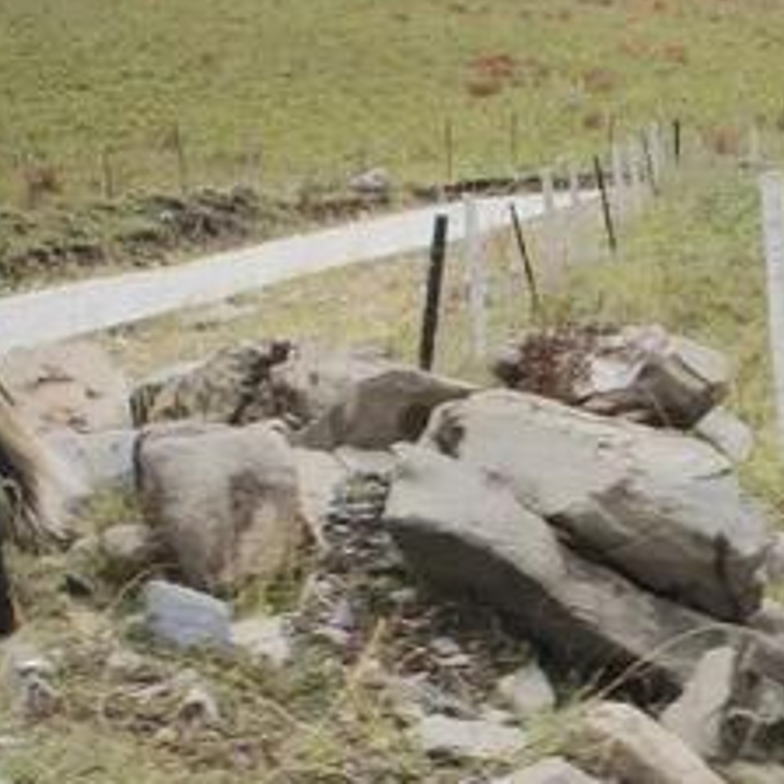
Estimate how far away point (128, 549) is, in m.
8.078
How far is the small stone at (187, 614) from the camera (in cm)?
724.6
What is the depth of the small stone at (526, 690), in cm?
695.7
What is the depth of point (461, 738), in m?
6.436
